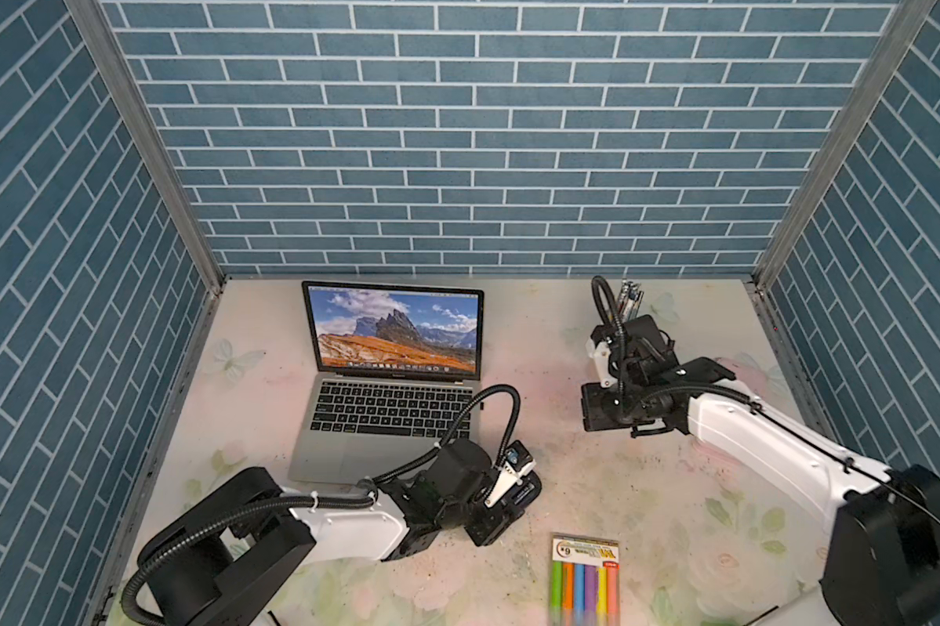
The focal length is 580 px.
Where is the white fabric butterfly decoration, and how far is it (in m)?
(221, 349), 1.115 m
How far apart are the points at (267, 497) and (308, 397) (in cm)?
54.5
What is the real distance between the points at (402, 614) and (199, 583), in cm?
43.4
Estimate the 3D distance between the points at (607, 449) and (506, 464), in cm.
27.3
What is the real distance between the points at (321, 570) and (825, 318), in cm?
98.4
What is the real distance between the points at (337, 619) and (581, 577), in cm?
35.2
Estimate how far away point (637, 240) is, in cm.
120.5
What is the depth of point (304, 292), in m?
0.954
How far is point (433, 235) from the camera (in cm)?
118.4
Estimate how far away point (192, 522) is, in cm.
48.0
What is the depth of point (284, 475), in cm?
94.0
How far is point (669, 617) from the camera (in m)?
0.815
